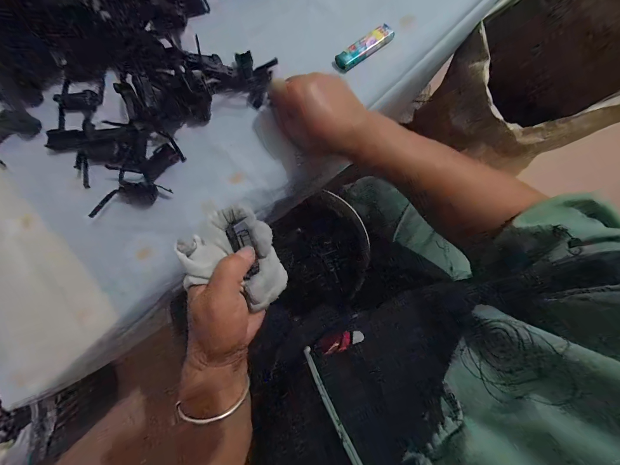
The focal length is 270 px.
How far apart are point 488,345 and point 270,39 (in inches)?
19.51

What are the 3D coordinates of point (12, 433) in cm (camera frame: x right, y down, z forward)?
(-69.1, 46.7, 61.4)

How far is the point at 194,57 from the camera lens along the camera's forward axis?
0.323 meters

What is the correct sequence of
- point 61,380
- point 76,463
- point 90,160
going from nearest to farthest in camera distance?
point 61,380 < point 90,160 < point 76,463

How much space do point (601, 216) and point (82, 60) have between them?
58.4cm

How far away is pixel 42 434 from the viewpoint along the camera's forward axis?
53.9 centimetres

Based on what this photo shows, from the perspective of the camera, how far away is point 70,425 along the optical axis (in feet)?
1.946

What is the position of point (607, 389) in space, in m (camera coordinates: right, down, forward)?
(0.149, 0.079, 0.134)

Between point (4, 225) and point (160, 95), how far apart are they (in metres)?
0.230

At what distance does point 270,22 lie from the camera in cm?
41.3

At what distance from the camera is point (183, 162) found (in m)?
0.316

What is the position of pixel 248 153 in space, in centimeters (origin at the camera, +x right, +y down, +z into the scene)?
(-7.5, -9.4, 31.9)

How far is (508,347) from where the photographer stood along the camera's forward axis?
0.178 meters

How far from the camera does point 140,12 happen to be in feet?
1.064

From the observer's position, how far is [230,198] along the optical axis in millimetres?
309

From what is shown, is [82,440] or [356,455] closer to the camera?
[356,455]

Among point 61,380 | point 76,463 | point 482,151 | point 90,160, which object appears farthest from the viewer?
point 76,463

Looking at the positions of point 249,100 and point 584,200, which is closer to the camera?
point 584,200

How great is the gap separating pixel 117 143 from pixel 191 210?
12.2cm

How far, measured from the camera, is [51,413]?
55.8 centimetres

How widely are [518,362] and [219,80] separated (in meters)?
0.393

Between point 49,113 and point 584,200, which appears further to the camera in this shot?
point 49,113

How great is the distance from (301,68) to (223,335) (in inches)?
17.92
